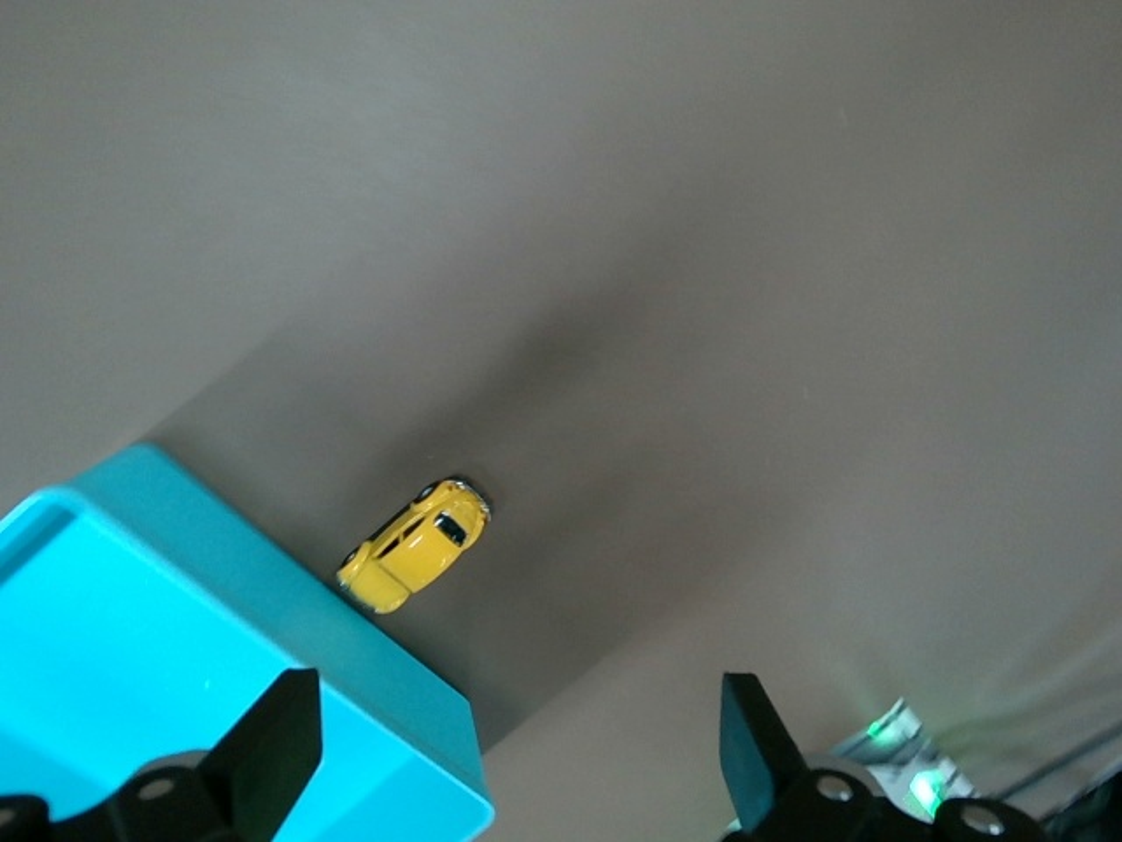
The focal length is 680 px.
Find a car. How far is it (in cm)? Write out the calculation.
Position in the image: (414, 546)
Endpoints: (357, 597), (478, 493)
Span in the image = √((478 − 357)² + (597 − 493)²) = 160 px
Physical span ≈ 10.6 cm
Distance = focal length × physical span ÷ span in the image = 680 × 10.6 ÷ 160 = 45.0 cm
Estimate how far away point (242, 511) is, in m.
0.44
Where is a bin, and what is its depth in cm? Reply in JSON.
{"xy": [123, 648], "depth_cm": 45.4}
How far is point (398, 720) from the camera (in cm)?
41.5
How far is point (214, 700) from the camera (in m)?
0.48
